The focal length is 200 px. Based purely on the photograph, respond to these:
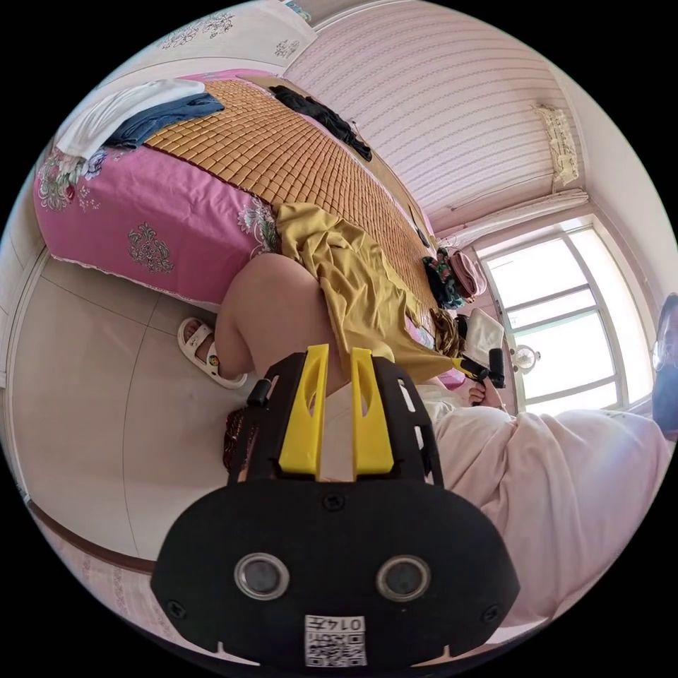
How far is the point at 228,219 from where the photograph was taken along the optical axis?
24.9 cm

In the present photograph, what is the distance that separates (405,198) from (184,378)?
6.153 ft

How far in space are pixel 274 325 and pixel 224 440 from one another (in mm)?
550

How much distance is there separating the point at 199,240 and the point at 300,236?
0.175 metres

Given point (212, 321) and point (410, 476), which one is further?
point (212, 321)

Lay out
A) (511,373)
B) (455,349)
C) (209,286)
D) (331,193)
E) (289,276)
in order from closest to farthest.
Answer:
(289,276), (209,286), (331,193), (455,349), (511,373)

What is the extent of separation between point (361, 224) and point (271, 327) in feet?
1.615

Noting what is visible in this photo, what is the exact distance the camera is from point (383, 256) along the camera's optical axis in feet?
1.905

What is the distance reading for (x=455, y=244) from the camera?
2.019m

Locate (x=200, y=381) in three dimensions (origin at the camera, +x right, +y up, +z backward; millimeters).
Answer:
(-464, -117, -553)

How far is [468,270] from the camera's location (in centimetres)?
86.6

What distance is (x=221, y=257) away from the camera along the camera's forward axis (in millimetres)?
287

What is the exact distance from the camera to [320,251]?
35.3 cm

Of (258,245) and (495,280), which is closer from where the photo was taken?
(258,245)

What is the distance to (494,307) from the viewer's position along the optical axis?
1.740 metres

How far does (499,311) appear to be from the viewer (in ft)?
5.581

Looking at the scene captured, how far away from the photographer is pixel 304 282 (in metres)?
0.264

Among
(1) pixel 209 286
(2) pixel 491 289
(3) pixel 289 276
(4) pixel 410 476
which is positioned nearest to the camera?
(4) pixel 410 476

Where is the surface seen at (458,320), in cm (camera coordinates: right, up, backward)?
(69.8, 15.0, -105.5)

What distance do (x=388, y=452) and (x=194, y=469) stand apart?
2.345 ft

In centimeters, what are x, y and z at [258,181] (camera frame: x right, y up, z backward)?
(-16.1, 32.2, -28.7)

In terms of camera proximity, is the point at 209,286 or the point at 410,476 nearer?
the point at 410,476

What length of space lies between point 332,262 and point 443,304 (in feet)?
2.890
